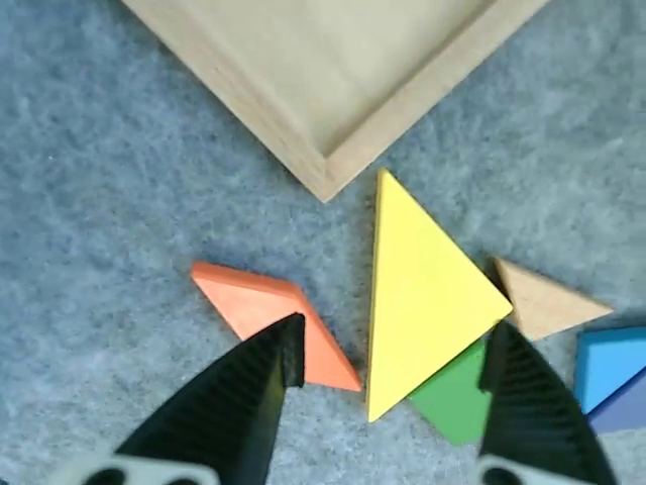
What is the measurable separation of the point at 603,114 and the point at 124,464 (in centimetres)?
15.9

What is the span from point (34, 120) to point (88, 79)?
2.0 cm

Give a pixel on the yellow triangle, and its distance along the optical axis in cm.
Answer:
[424, 293], 15.3 cm

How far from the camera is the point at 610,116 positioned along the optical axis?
147 mm

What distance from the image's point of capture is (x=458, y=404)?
171 millimetres

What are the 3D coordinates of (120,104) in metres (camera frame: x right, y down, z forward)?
(-0.062, -0.040, 0.131)

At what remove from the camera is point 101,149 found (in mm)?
135

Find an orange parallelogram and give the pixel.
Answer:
[267,318]

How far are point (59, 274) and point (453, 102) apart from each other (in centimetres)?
13.6

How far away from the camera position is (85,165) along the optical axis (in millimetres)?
136

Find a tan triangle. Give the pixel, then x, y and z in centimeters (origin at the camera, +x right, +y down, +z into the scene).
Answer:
[545, 304], at (7.3, 2.1, 15.8)

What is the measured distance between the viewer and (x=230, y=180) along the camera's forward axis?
142 millimetres

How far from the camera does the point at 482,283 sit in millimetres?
153

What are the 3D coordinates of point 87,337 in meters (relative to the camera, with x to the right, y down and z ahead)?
(-0.084, 0.032, 0.156)

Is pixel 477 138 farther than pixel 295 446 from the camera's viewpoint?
No

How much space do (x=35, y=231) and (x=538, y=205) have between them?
0.533ft

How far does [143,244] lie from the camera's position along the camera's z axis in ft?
0.480

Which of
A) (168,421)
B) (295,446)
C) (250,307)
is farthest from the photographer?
(295,446)

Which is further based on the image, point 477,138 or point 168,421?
point 477,138

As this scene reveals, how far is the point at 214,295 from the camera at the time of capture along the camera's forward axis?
0.145 metres
